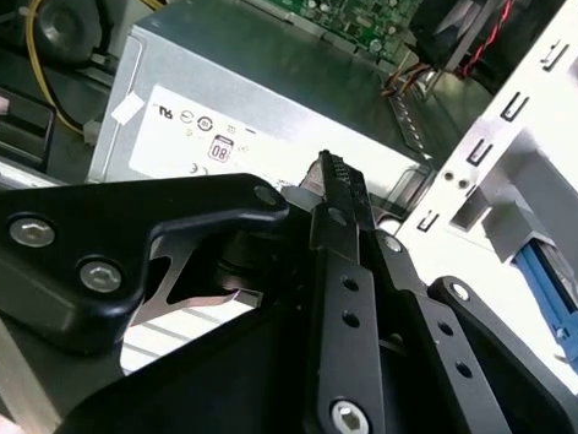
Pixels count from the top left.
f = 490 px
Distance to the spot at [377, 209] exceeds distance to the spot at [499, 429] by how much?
about 147 millimetres
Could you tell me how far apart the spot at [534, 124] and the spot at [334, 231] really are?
about 306 millimetres
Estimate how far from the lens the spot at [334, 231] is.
about 116 millimetres
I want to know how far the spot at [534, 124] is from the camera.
about 358 millimetres
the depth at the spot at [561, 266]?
about 347 millimetres
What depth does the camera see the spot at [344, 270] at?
about 97 millimetres
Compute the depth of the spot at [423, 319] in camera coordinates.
about 91 millimetres
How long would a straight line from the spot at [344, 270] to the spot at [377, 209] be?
about 125 millimetres
